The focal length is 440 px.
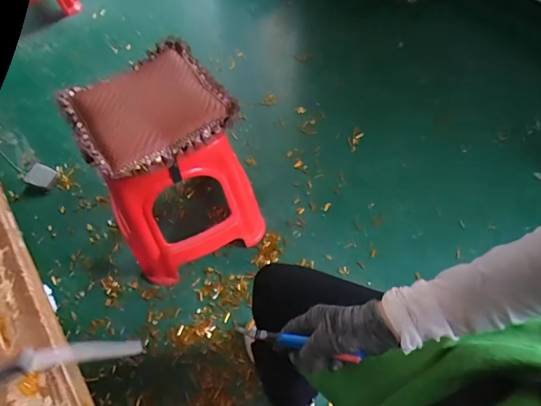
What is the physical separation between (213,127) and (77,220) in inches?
27.06

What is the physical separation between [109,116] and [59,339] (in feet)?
2.020

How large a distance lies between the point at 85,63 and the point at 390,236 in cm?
142.3

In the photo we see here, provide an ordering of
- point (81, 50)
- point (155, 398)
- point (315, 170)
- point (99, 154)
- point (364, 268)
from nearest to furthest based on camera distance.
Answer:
point (99, 154), point (155, 398), point (364, 268), point (315, 170), point (81, 50)

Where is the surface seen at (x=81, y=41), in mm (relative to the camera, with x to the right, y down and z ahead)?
(-803, -683, 1847)

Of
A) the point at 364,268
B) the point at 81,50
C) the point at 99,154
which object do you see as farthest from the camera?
the point at 81,50

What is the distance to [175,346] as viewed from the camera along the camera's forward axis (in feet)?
3.729

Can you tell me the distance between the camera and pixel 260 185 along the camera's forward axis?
1.376 m

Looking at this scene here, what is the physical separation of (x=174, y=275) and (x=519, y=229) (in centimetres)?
99.9

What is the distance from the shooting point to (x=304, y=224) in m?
1.328

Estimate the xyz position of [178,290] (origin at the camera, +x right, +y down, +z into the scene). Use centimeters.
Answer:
(-25.8, 24.4, 122.0)

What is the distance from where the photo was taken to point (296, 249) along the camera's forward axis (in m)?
1.281

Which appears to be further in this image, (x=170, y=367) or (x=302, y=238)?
(x=302, y=238)

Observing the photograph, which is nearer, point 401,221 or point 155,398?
point 155,398

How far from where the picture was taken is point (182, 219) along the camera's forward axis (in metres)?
1.376

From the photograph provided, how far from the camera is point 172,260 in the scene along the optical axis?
1155 mm

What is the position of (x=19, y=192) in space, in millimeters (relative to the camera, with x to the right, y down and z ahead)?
(-822, -36, 1430)

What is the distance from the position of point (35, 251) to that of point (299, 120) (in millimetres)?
953

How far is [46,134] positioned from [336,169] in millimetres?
1047

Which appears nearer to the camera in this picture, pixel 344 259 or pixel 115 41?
pixel 344 259

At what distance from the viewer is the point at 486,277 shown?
42.9 cm

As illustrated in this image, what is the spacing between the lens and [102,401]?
105.9 centimetres

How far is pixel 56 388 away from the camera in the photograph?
416 millimetres
